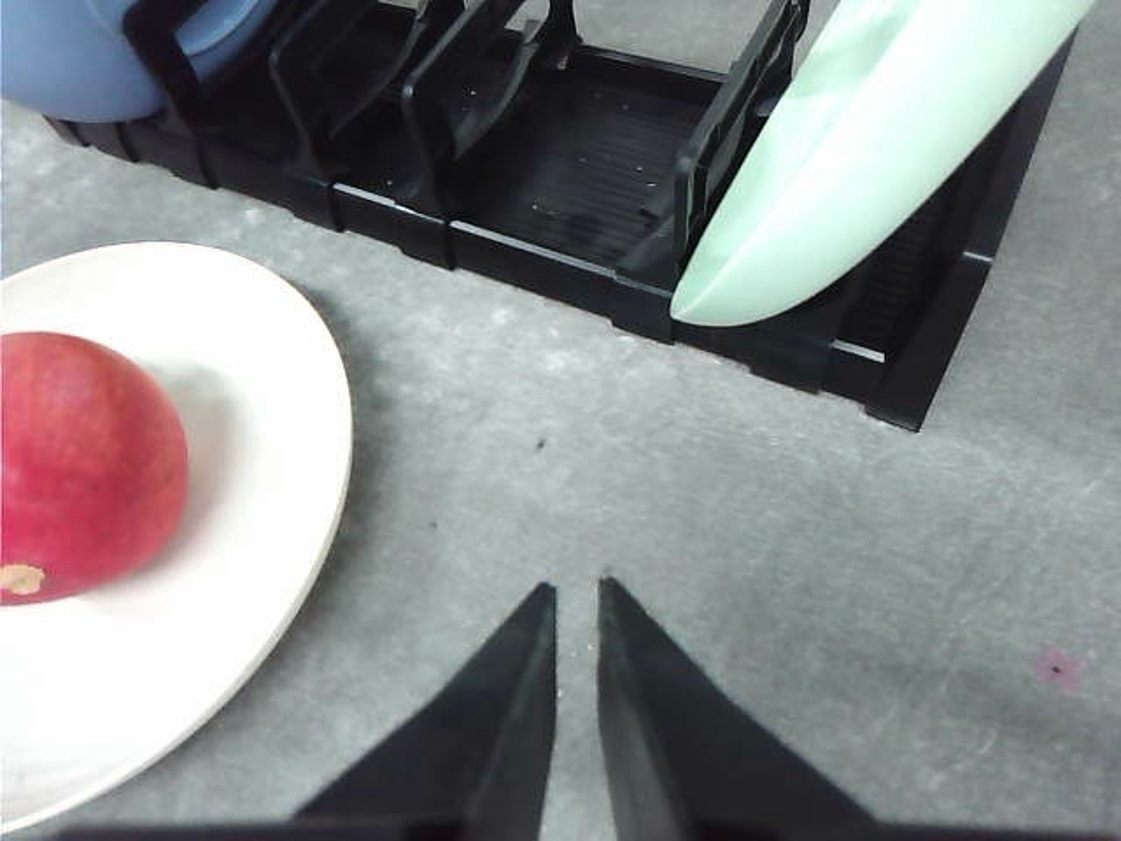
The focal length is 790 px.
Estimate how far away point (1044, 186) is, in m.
0.29
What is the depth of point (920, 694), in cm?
21.1
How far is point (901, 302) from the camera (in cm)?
25.1
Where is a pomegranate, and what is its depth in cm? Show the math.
Pixel: (79, 463)
Edge pixels: (94, 342), (94, 587)
Apparent span = 587 - 342 = 245 px
Physical span ≈ 7.2 cm
Distance = focal length · physical span / apparent span = 790 · 7.2 / 245 = 23.2 cm
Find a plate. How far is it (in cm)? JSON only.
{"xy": [265, 403], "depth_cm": 28.3}
